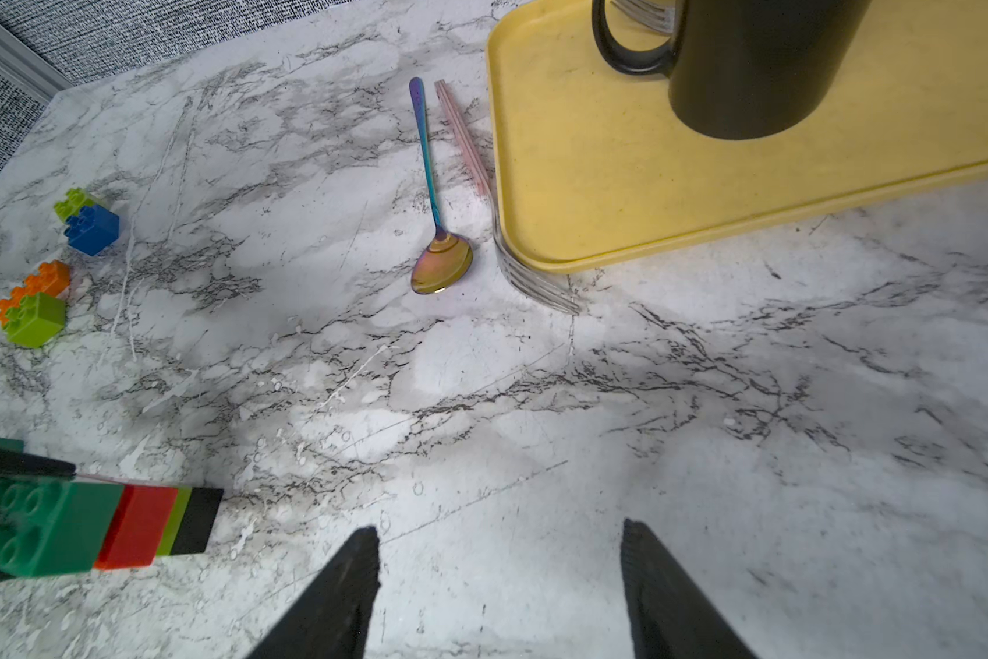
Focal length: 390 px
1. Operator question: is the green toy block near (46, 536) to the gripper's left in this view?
yes
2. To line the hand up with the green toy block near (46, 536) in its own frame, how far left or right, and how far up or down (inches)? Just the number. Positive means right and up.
(-6.6, -1.6)
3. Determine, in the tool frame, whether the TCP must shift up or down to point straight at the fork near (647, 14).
up
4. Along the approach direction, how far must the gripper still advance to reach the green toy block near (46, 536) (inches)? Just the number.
1.3
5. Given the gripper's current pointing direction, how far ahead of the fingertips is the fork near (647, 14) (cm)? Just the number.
26.1
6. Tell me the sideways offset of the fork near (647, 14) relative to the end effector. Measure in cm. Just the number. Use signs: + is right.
9.9
